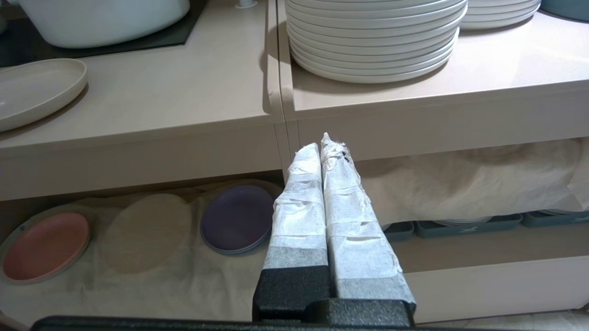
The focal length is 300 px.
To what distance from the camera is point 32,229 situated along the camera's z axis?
0.795 metres

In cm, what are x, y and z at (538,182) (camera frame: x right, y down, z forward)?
(54.4, 3.4, 65.1)

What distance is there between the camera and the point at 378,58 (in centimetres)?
34.9

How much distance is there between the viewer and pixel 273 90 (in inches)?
13.84

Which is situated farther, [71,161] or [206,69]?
[206,69]

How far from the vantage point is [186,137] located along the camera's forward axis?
0.379 meters

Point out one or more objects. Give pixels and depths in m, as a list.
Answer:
- small cream plate (34, 89): 0.478 m
- pink plate (43, 245): 0.773 m
- beige counter (183, 92): 0.419 m
- purple plate (236, 218): 0.757 m

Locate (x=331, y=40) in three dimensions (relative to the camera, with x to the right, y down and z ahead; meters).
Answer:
(0.043, -0.152, 0.352)

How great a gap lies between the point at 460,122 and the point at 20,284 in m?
0.989

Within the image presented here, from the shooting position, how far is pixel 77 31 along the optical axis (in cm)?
55.4

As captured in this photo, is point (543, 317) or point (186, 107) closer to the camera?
point (186, 107)

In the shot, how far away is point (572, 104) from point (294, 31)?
373mm

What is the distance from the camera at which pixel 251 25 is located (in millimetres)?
592

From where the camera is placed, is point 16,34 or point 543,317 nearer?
point 16,34

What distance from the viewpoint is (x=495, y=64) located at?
0.386m

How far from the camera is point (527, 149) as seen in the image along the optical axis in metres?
0.613

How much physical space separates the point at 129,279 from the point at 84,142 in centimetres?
46.5

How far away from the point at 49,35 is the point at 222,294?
0.660 meters
